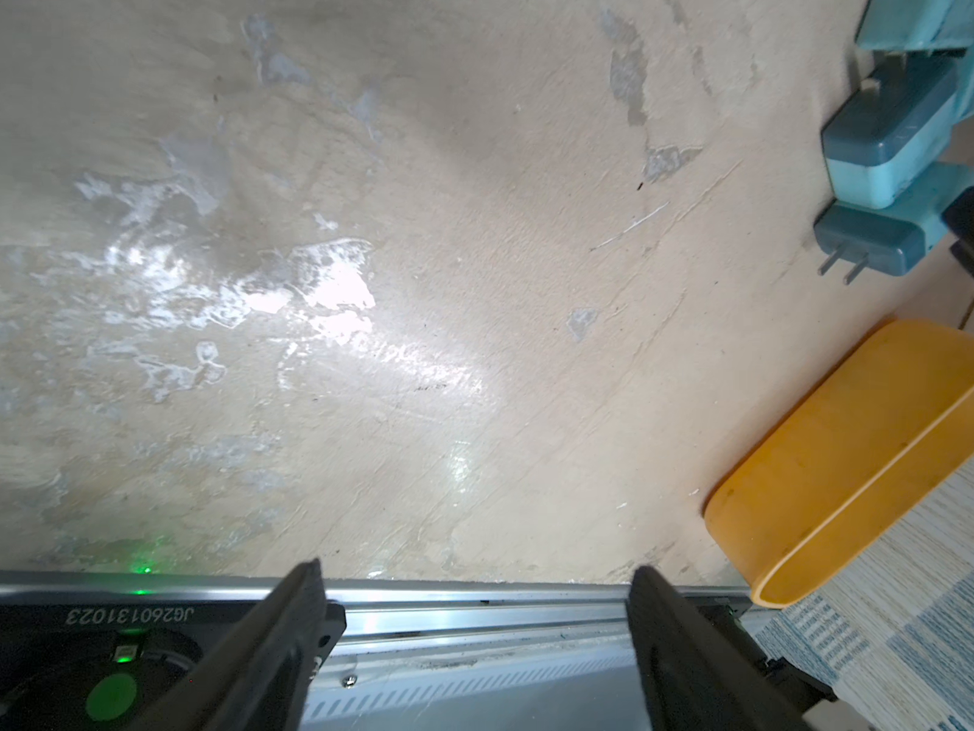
Question: Distance of the yellow tub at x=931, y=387 from the lens?
A: 27.2 cm
B: 121.5 cm
C: 57.4 cm
Answer: A

Question: Quick one: lateral offset from the jaws to the yellow tub?
A: 29.8 cm left
B: 29.8 cm right
Answer: B

